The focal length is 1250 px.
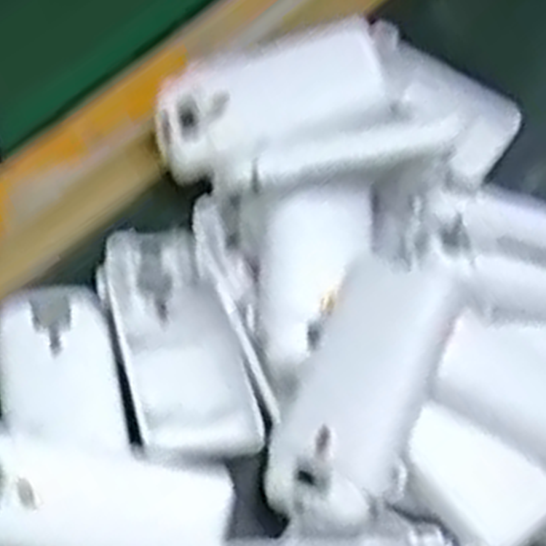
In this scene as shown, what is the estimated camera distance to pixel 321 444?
1.397 feet

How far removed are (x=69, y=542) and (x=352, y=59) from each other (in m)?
0.236

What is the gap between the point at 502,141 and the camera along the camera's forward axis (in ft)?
1.784

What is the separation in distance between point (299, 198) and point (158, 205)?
0.207 feet

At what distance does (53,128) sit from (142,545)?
210 mm

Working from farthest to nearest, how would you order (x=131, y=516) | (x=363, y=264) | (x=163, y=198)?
(x=163, y=198), (x=363, y=264), (x=131, y=516)

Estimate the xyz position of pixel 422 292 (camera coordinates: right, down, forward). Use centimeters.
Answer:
(5.3, 0.7, 44.9)

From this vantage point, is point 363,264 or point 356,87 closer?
point 363,264

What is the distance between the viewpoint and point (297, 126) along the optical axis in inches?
20.20

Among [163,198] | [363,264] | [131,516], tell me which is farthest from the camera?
[163,198]

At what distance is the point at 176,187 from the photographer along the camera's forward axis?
0.526 m

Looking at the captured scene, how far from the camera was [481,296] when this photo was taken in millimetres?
474

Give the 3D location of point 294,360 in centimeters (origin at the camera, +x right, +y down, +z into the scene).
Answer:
(0.8, 3.2, 45.9)

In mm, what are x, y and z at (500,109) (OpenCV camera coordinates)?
(98, -70, 555)

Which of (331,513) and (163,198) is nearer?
(331,513)

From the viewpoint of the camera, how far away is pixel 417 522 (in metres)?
0.433

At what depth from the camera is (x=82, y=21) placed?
24.48 inches

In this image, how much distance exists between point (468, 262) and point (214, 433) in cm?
11.7

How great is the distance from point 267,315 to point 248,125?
0.091 metres

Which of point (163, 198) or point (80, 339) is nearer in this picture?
point (80, 339)

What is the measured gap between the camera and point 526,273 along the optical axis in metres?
0.494

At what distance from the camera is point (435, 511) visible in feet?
1.431

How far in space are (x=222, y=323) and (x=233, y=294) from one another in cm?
1.2
